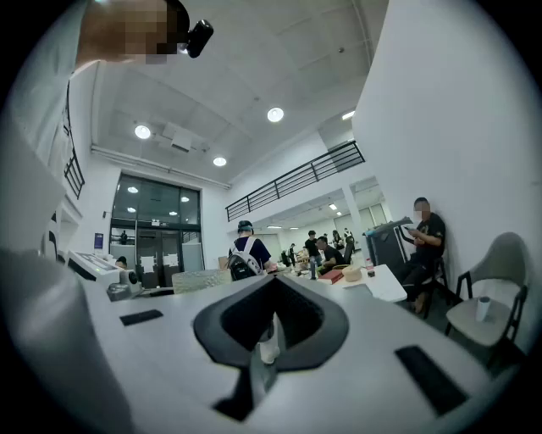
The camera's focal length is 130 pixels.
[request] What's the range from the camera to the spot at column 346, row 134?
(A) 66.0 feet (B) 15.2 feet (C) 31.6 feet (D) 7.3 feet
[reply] (B)
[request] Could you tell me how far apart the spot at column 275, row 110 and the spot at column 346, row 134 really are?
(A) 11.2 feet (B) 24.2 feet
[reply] (A)
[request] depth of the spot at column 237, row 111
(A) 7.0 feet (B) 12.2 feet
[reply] (B)
